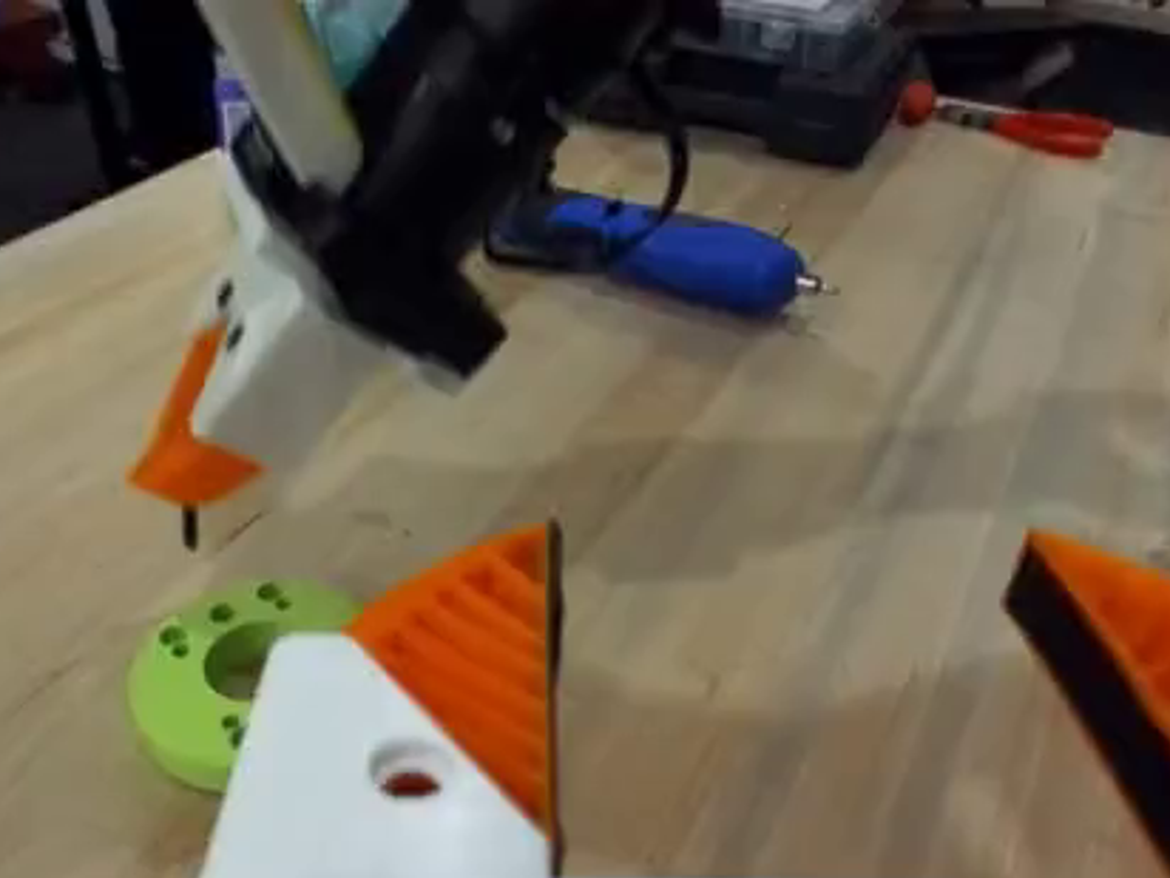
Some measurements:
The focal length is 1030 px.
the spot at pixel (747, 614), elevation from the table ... 0 millimetres
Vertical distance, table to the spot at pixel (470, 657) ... 214 millimetres
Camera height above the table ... 297 millimetres
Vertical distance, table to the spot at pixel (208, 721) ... 21 millimetres
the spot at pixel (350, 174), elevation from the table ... 190 millimetres
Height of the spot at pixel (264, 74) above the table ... 216 millimetres
